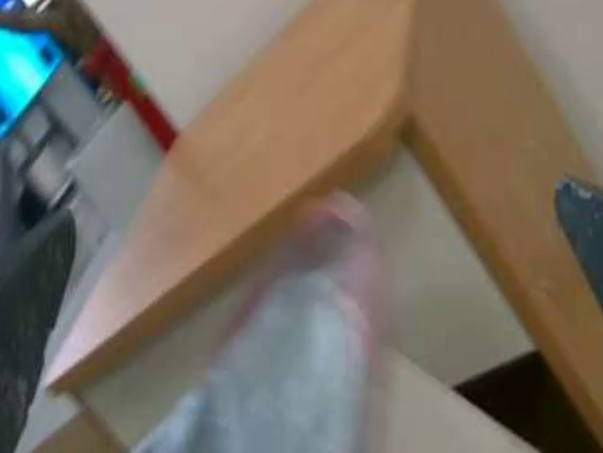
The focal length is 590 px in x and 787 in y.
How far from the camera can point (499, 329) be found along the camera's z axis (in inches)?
16.42

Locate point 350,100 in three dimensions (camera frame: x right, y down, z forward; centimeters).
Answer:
(3.3, -6.4, 39.7)

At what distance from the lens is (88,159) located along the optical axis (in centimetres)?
115.0

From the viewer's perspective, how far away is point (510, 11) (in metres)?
0.671

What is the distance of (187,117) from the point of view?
0.826m

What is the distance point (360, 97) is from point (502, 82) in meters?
0.192

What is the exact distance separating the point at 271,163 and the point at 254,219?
55 millimetres

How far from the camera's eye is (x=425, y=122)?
0.345 metres

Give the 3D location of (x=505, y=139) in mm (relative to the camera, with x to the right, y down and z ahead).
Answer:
(155, -50, 458)

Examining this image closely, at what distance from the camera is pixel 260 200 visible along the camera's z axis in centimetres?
42.0

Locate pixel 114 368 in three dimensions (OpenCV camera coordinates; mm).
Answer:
(-163, 91, 521)

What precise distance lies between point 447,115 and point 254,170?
0.160m

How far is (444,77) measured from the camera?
1.311 ft

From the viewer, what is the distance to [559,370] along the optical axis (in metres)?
0.404

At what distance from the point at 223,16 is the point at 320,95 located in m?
0.334

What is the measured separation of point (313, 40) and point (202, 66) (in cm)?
26.2

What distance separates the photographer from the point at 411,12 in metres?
0.410
